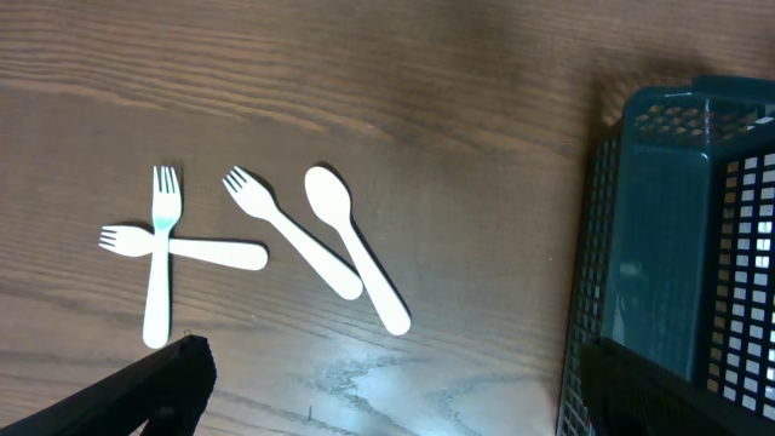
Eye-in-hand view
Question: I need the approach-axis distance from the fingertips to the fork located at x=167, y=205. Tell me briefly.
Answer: 25.1 cm more.

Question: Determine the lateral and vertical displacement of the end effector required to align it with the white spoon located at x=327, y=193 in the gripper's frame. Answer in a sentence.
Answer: Go 5.5 cm left and 6.0 cm down.

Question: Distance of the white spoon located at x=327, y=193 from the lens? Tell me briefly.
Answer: Depth: 34.5 cm.

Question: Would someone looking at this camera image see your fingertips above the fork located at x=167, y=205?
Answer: No.

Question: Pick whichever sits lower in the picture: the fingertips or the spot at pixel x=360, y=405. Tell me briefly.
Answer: The spot at pixel x=360, y=405 is lower in the picture.

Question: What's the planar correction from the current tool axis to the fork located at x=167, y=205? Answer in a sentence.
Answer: Go 20.1 cm left and 7.2 cm down.

